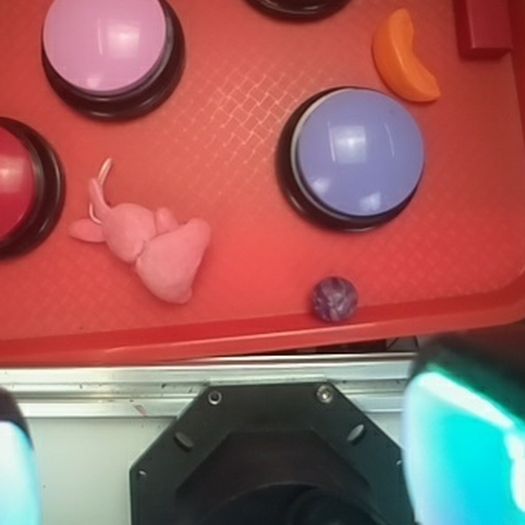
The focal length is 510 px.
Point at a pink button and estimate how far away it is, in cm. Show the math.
Pixel: (105, 33)
Opposite edges: (43, 34), (167, 34)
Size in the image = 167 - 43 = 124 px
Physical size ≈ 6.9 cm
Depth = focal length × physical size / size in the image = 510 × 6.9 / 124 = 28.4 cm
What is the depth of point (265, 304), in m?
0.306
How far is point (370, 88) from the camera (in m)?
0.314
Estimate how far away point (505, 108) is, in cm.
31.7
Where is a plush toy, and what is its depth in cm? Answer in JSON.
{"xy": [163, 248], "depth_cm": 27.7}
